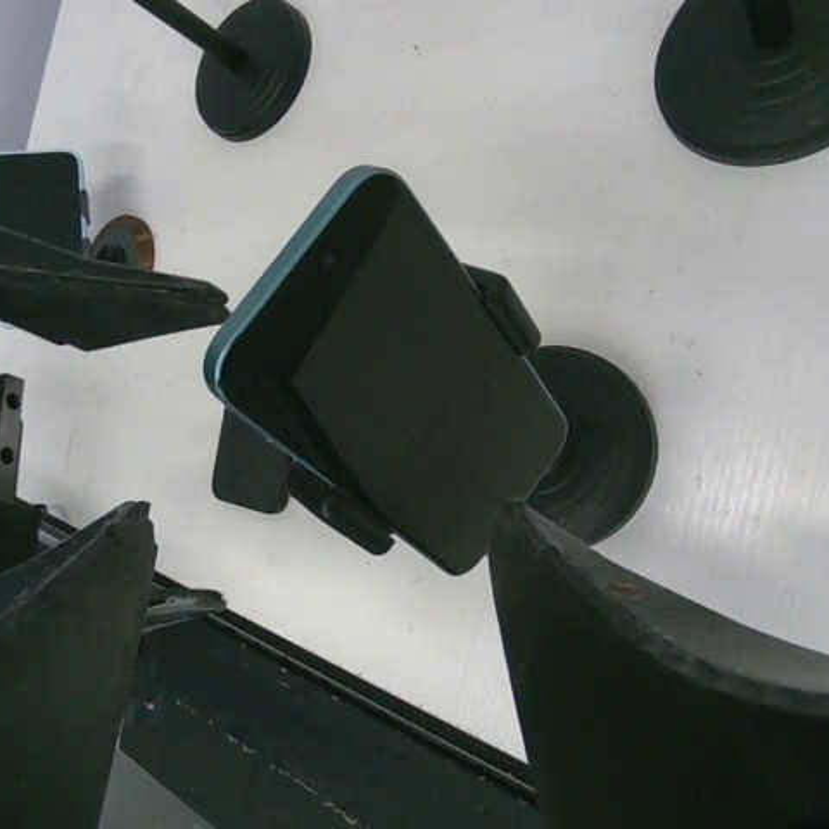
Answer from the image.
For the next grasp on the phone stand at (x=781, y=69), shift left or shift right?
Right

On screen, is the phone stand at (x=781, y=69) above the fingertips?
Yes

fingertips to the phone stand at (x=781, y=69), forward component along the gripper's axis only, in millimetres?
273 millimetres

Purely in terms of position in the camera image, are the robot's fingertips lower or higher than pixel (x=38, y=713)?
Higher

